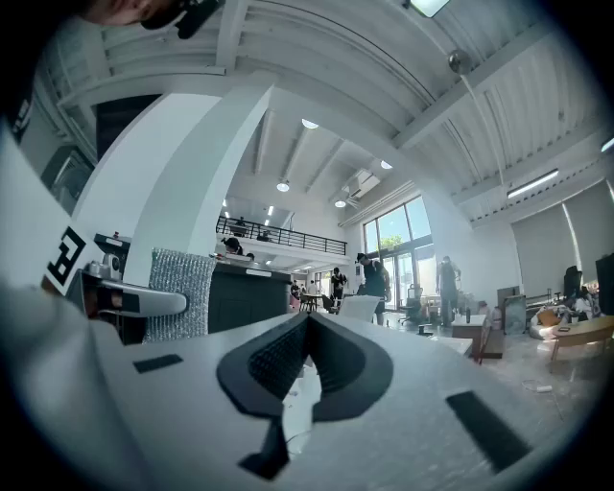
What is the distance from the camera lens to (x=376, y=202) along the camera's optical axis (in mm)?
5393

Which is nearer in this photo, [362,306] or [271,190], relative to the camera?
[362,306]

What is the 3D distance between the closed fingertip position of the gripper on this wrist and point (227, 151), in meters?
0.648

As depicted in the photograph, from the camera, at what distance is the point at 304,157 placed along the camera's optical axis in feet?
16.789

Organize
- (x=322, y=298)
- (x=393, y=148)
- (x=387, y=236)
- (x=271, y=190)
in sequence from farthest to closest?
(x=271, y=190) → (x=387, y=236) → (x=322, y=298) → (x=393, y=148)

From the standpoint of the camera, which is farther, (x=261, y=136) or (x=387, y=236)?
(x=387, y=236)

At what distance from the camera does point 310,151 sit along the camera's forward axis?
479.8 cm

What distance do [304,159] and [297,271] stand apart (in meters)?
4.917

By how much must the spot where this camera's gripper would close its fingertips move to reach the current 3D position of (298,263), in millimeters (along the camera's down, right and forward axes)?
(1033, -568, 6665)

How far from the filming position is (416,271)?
404.1cm

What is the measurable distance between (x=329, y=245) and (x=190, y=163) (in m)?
6.752

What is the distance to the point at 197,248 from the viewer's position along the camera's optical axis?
424mm

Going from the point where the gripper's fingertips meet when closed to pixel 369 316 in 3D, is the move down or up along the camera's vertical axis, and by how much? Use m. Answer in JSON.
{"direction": "down", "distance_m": 0.651}

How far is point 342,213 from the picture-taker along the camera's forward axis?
24.342ft

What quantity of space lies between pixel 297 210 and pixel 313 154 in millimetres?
2541

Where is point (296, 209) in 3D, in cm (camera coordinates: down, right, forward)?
(-143.7, -64.8, 655.1)

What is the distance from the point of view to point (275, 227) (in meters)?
6.355

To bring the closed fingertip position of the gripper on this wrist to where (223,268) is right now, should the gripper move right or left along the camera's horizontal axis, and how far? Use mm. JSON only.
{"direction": "left", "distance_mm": 388}

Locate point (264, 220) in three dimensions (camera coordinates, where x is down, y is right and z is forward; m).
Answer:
(-0.939, -2.141, 6.390)

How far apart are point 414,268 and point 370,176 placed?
360.6cm

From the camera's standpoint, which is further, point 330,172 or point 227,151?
point 330,172

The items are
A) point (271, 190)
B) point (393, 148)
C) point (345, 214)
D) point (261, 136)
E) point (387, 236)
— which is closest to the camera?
point (393, 148)

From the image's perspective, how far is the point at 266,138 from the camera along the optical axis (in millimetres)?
4443

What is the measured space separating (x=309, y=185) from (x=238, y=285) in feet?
20.822

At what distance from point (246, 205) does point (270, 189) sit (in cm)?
130.6

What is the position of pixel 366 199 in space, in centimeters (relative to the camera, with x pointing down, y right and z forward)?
(-176.3, 239.0, 590.3)

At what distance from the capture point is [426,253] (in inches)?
151.78
